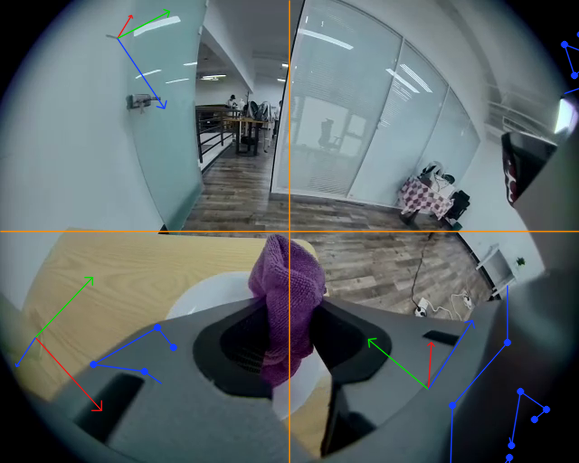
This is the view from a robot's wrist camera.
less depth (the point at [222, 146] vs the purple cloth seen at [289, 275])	The purple cloth seen at [289, 275]
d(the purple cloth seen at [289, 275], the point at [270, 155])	3.48 meters
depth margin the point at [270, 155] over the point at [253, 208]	1.58 meters
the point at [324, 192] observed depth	1.86 meters
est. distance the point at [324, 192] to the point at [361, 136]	0.87 meters
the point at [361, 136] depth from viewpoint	1.35 meters
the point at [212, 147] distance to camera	2.29 meters
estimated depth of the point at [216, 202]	1.40 meters
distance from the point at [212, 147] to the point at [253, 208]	2.01 meters
